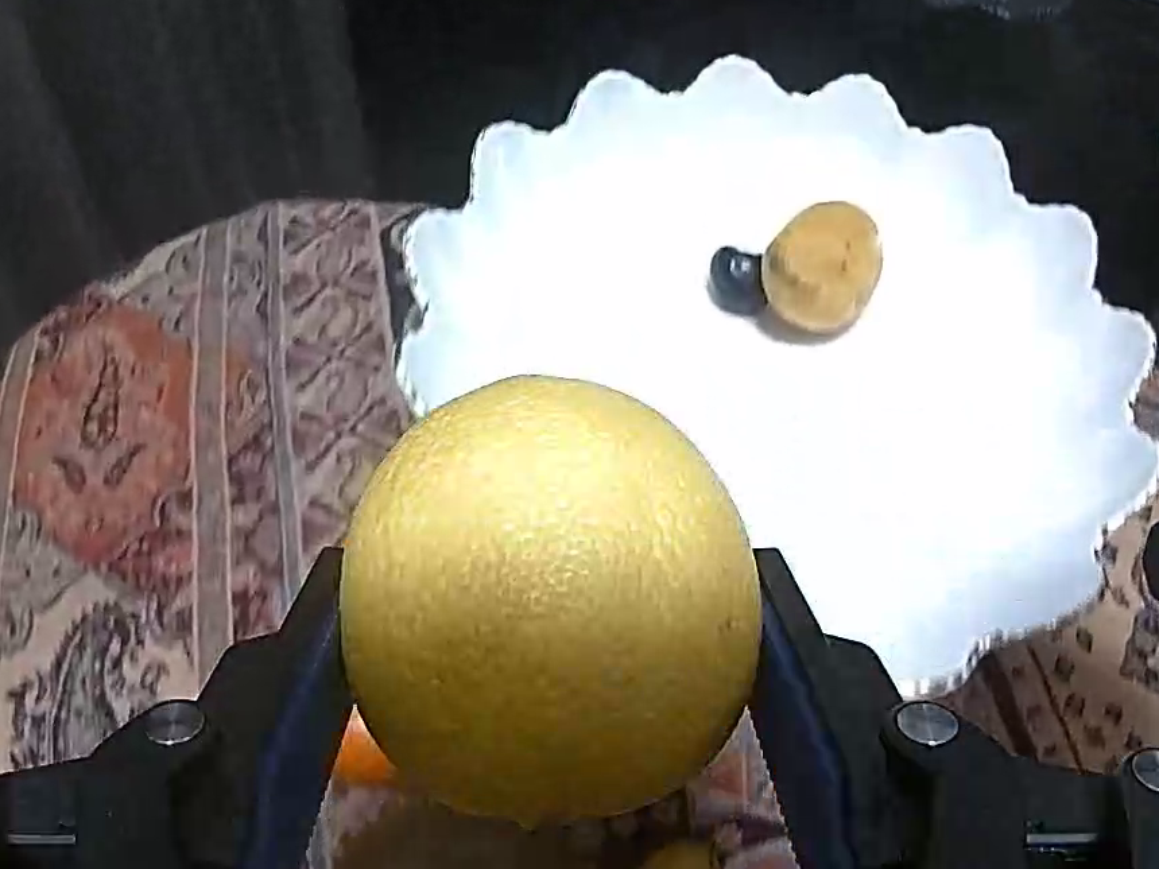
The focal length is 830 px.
Input: Can you tell me if the patterned cloth at pixel <127, 505> is right or left of the yellow fruit at pixel <546, 566> in this shot?
Output: left
Input: is the yellow fruit at pixel <546, 566> too wide for a gripper opening of 10 centimeters?
Output: no
Input: For the patterned cloth at pixel <127, 505> to reach the yellow fruit at pixel <546, 566>, which depth direction relative to the camera is needed: farther or closer?
Output: closer
